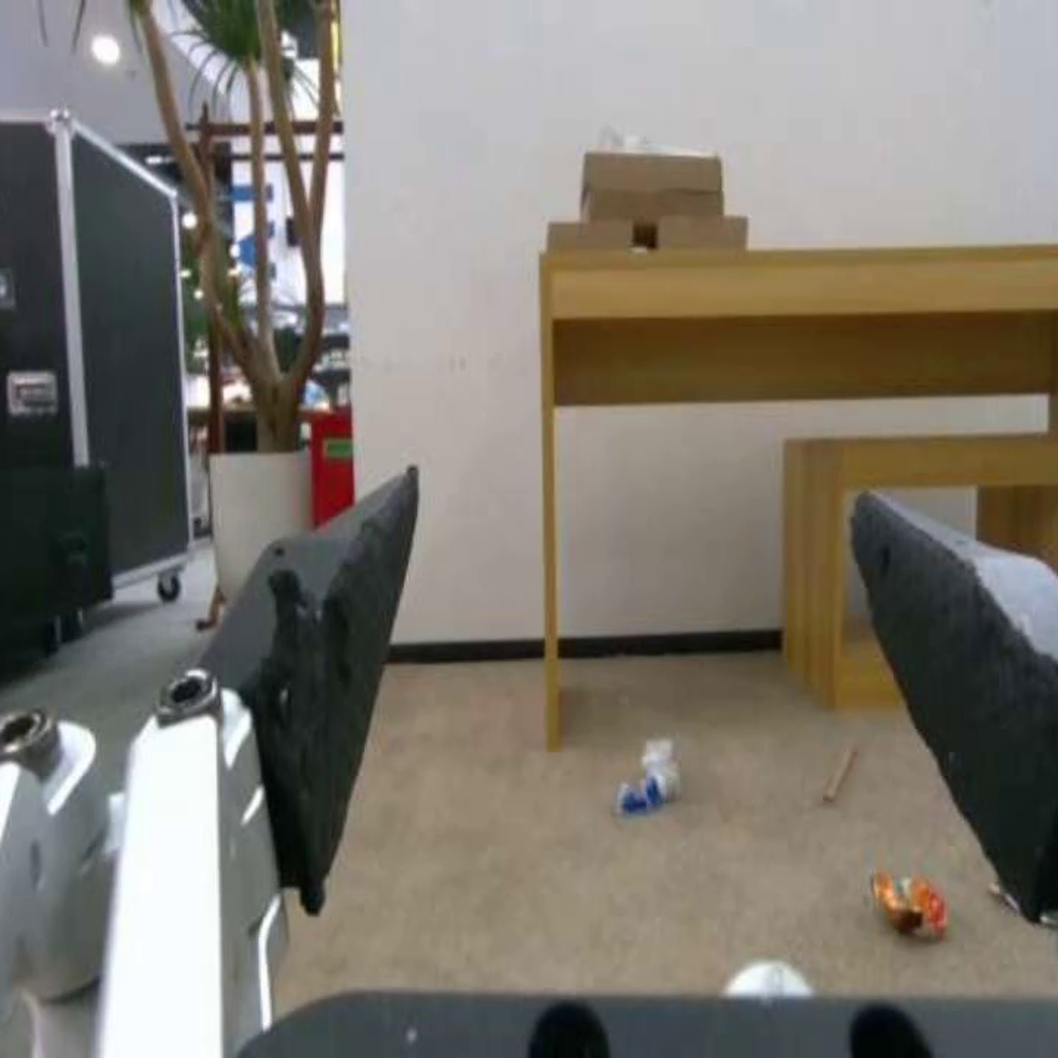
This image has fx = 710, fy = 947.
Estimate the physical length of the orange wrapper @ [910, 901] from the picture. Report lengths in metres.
0.09 meters
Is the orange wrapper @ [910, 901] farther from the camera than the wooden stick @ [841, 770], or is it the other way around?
the wooden stick
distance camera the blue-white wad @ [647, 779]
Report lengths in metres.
1.23 meters
